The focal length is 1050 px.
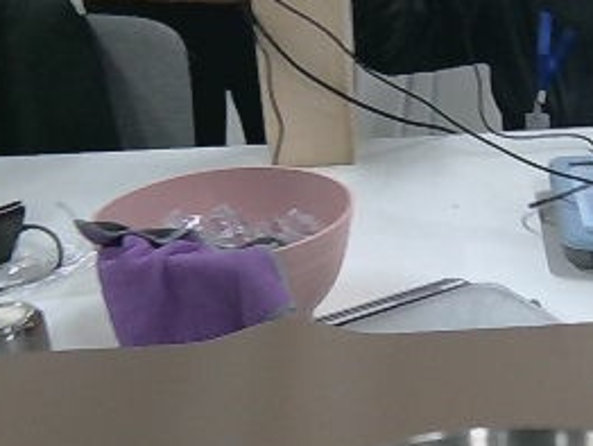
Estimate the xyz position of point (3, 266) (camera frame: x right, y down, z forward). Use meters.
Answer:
(-0.260, 0.040, 0.989)

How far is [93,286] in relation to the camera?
3.074ft

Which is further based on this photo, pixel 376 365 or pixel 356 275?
pixel 356 275

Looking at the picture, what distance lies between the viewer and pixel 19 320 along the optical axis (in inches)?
30.46

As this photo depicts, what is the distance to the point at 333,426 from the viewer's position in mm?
505

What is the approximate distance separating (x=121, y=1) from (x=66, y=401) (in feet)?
3.902

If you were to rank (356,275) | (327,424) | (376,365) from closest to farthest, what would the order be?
(327,424) → (376,365) → (356,275)

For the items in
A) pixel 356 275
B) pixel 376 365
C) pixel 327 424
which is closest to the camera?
pixel 327 424

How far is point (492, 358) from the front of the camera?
21.59 inches

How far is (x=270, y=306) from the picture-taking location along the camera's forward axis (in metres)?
0.706

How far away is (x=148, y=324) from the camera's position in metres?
0.727

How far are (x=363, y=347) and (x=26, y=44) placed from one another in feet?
3.020

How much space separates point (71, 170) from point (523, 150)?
1.699 feet

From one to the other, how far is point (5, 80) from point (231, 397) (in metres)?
0.932

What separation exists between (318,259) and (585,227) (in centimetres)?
26.8

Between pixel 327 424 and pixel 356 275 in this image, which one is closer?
pixel 327 424

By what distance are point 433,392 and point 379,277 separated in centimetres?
38.1

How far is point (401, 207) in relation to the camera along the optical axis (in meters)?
1.057

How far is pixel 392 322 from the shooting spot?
0.749 metres

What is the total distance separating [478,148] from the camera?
120.4 cm

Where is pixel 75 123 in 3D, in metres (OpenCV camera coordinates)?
(-0.273, -0.123, 1.385)

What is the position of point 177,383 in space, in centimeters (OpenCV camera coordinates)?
(-6.2, 8.5, 56.2)
